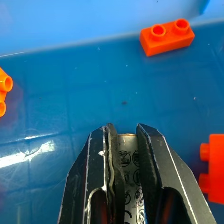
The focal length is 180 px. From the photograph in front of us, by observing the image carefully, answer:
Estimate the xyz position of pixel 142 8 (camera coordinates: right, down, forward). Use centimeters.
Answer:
(1.8, -6.0, 10.8)

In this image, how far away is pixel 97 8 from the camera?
0.102 meters

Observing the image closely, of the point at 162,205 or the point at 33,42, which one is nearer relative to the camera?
the point at 162,205

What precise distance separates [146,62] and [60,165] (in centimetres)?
8.2

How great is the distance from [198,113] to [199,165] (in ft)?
0.099

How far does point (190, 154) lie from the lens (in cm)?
10.1

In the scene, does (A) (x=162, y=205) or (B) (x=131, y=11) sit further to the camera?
(B) (x=131, y=11)

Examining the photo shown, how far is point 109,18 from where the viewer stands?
0.355ft

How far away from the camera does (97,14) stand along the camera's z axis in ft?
0.342

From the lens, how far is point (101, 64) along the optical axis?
4.65 inches

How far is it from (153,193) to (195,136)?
0.184ft

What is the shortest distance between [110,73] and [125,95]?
1.7cm

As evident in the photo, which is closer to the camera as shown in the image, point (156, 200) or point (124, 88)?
point (156, 200)

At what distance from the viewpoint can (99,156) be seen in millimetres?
69

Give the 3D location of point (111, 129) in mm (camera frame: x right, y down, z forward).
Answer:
(0, 8, 88)

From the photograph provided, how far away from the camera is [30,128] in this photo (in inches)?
4.06

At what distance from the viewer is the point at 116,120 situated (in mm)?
106

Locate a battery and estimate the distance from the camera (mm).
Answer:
[128, 161], 85 mm
